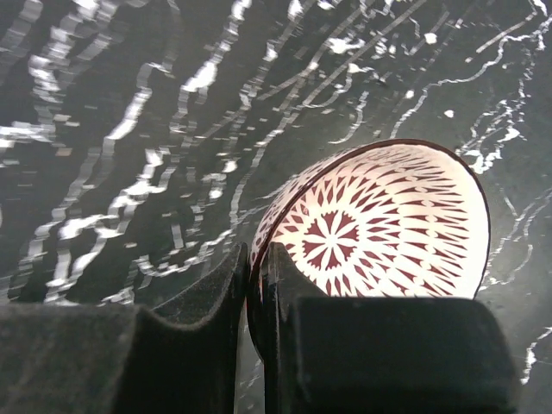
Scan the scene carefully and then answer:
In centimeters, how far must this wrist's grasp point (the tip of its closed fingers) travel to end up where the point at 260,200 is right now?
9.1

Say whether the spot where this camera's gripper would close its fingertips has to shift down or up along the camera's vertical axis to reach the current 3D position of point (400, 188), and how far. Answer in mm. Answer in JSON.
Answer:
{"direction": "up", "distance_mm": 27}

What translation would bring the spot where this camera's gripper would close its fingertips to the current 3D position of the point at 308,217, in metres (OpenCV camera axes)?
(0.024, -0.013, 0.020)

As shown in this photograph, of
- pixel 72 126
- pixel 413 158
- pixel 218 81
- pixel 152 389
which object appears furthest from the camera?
pixel 72 126

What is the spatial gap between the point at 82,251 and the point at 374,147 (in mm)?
248

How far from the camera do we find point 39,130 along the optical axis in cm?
28.1

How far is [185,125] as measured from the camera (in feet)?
0.818

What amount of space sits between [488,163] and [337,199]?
106mm

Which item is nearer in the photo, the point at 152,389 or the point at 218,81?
the point at 152,389

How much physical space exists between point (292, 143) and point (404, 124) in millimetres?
73

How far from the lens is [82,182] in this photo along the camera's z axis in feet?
0.893

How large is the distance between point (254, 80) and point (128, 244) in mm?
156

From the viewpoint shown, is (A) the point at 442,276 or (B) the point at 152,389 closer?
(B) the point at 152,389

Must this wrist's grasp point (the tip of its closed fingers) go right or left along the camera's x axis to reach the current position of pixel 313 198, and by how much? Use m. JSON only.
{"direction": "right", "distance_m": 0.026}

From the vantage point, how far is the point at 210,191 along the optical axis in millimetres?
246

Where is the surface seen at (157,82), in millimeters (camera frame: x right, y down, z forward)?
(-90, -96, 254)

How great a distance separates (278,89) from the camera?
232mm

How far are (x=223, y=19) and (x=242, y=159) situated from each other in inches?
4.00

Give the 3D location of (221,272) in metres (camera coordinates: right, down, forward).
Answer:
(-0.017, 0.019, 0.103)

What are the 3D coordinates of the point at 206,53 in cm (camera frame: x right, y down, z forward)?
(-5.1, -11.3, 24.4)

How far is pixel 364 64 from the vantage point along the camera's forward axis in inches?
8.59

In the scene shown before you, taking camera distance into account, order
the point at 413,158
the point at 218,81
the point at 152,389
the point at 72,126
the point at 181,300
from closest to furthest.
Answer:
1. the point at 152,389
2. the point at 181,300
3. the point at 413,158
4. the point at 218,81
5. the point at 72,126

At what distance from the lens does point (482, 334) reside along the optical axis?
0.032 m

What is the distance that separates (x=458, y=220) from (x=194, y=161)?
17.6cm

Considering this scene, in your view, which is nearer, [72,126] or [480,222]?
[480,222]

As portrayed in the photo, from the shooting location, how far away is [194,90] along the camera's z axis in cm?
24.7

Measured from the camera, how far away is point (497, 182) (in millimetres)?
202
